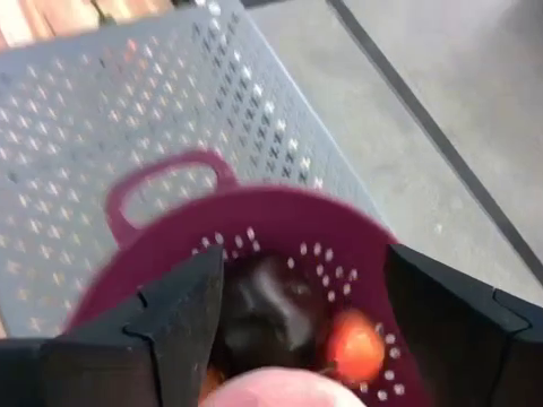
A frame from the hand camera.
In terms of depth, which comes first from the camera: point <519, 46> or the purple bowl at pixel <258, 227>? The purple bowl at pixel <258, 227>.
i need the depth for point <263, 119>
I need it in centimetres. 25.4 cm.
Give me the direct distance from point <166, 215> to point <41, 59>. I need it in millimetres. 171 mm.
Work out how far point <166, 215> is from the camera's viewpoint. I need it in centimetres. 14.2 cm.
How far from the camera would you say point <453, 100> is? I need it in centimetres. 169.4 cm.
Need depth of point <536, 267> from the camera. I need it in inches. 57.0 in.
